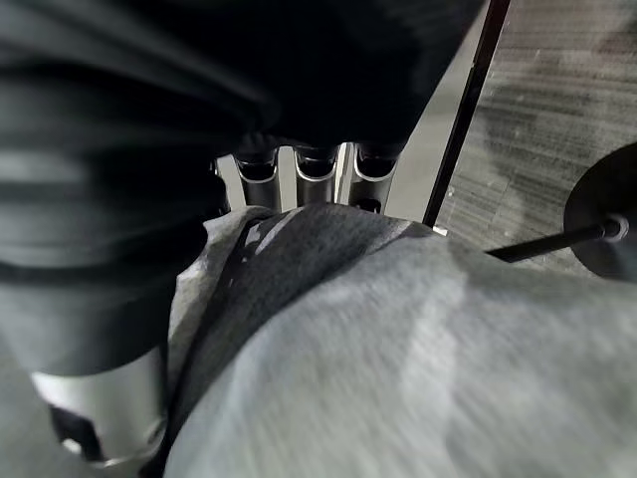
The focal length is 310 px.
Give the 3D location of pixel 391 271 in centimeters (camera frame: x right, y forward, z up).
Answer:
(2.2, 7.8, -0.4)

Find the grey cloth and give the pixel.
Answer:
[399,359]

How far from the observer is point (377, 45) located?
61 millimetres

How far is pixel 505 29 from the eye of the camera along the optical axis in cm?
66.5

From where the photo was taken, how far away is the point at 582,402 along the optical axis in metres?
0.056

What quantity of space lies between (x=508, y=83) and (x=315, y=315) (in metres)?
0.860

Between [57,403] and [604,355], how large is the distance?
113 millimetres

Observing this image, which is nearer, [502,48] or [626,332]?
[626,332]

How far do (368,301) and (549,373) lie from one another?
0.037 m

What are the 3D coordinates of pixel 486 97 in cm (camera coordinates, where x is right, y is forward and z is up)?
(42.2, 73.0, 36.3)

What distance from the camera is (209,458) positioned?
64 mm

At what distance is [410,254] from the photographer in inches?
3.16

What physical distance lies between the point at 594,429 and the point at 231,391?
0.221 ft

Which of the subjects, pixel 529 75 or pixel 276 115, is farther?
pixel 529 75

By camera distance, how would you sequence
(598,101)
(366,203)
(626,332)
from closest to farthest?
(626,332), (366,203), (598,101)

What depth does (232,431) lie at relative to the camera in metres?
0.065

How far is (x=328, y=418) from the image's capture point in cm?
6.1

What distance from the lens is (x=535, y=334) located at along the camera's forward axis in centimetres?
6.5
